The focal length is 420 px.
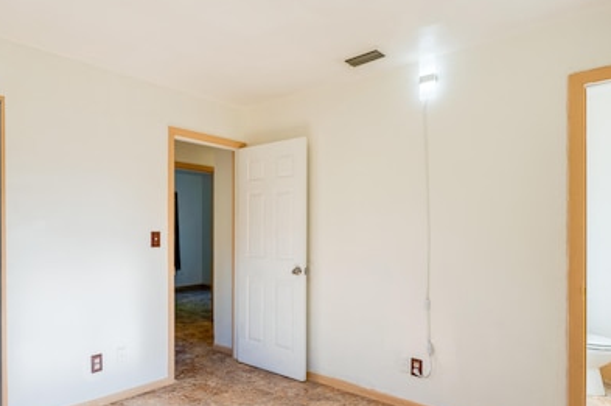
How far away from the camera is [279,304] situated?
3536 millimetres

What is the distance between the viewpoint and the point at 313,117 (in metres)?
3.55

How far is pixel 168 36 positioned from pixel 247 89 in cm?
105

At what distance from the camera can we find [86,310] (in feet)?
8.82

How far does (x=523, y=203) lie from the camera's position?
260cm

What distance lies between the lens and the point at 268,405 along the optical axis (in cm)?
285

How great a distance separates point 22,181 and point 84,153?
1.48ft

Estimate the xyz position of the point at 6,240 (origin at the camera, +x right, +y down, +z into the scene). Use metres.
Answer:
(-1.82, 0.23, 2.33)

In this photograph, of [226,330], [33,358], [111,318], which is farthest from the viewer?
[226,330]

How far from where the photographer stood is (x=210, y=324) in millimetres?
5278

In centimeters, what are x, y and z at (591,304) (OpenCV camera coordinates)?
(236, 87, 375)

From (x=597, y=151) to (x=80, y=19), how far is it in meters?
4.01

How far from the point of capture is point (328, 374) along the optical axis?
332 centimetres

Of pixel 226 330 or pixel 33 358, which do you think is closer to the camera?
pixel 33 358

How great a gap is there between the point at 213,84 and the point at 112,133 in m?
0.90

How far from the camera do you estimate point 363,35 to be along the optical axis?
8.59 feet

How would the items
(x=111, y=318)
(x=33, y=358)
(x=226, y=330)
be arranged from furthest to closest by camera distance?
(x=226, y=330) > (x=111, y=318) > (x=33, y=358)

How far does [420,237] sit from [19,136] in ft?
8.78

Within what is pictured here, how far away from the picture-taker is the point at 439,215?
2.88 m

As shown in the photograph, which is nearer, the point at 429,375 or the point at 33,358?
the point at 33,358

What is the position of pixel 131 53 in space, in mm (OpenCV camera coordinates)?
(-1169, -983, 2724)

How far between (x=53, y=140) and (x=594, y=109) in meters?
4.17
